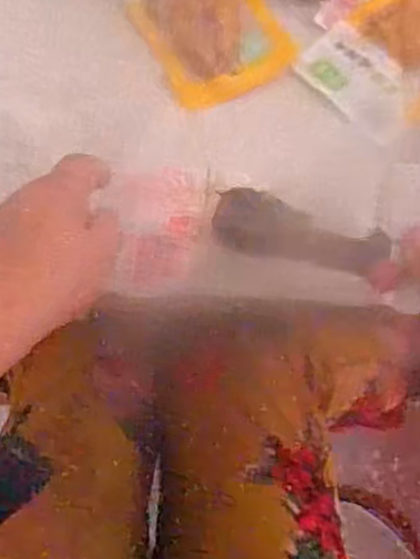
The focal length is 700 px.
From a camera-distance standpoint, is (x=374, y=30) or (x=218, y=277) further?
(x=374, y=30)

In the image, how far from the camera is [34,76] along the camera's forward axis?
1.437 feet

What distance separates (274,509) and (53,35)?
33.6 cm

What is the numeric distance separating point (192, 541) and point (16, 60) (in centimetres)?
32.7

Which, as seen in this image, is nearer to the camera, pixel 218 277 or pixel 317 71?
pixel 218 277

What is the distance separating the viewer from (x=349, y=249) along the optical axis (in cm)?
38.3

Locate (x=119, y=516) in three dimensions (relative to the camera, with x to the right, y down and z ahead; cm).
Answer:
(-5.9, 15.3, 44.8)

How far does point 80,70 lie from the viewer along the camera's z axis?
442 millimetres

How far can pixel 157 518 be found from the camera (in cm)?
45.1

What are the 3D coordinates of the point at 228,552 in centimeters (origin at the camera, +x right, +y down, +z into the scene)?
(1.1, 17.4, 44.4)

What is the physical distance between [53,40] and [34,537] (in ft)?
1.038

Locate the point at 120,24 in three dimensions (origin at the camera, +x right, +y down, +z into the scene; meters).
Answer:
(-0.058, -0.164, 0.453)

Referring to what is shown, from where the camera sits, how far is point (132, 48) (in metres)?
0.447

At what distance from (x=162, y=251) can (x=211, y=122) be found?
90 mm

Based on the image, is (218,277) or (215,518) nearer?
(218,277)

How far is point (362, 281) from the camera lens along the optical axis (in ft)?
1.244

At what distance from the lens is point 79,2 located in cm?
45.6

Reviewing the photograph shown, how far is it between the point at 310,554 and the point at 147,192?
24.4cm

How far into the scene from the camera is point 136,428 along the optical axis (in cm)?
46.6

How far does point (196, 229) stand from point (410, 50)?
190 mm

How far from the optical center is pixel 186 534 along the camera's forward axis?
1.473ft
